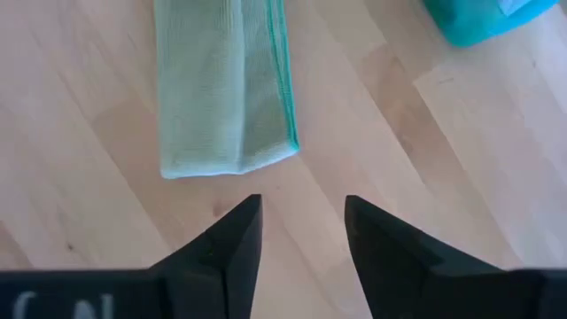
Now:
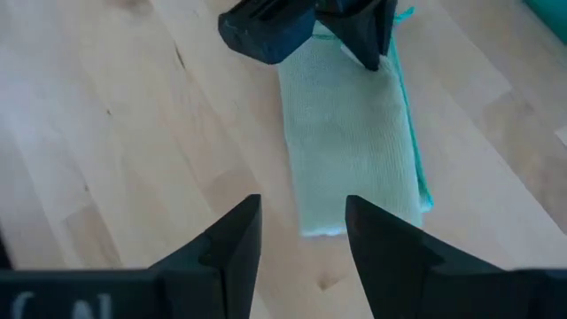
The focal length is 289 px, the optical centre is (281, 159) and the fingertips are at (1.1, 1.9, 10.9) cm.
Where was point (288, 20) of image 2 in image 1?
out of view
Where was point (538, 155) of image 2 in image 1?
[400, 101]
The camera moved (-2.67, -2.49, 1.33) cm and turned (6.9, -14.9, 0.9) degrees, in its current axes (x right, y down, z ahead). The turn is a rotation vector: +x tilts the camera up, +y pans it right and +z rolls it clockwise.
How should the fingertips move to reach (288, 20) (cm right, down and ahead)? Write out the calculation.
Match in image 1: out of view, so can't triangulate
Depth ~ 14.6 cm
Right of the camera = (x - centre x) * depth / focal length = (288 - 281) * 14.6 / 289 = 0.4 cm
Down from the camera = (y - centre y) * depth / focal length = (20 - 159) * 14.6 / 289 = -7.0 cm
From the fingertips = (right, down, depth) - fingertips = (0.4, -7.0, 14.6) - (1.1, 1.9, 10.9) = (-0.7, -8.9, 3.7) cm
Between the fingers? no
